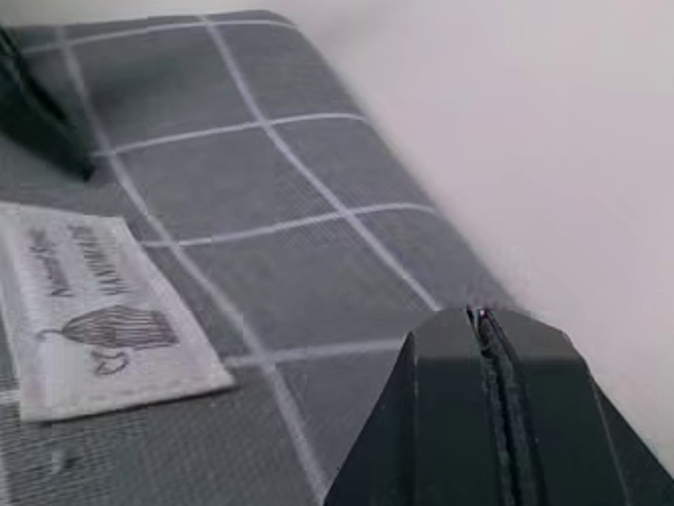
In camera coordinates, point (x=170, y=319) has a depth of 13 cm.
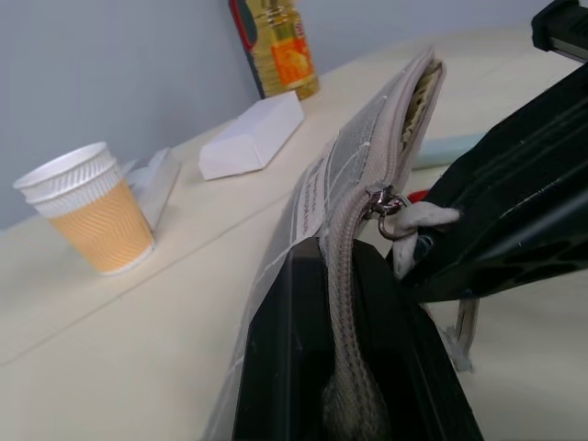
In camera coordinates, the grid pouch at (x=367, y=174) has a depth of 9 cm.
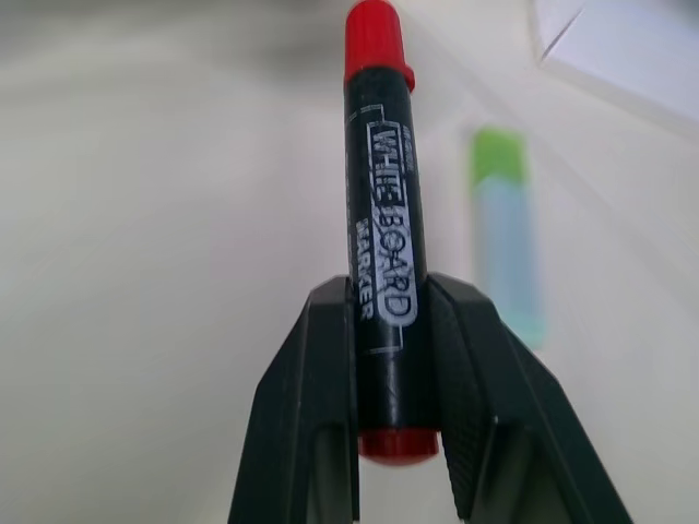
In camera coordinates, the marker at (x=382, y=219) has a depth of 9 cm.
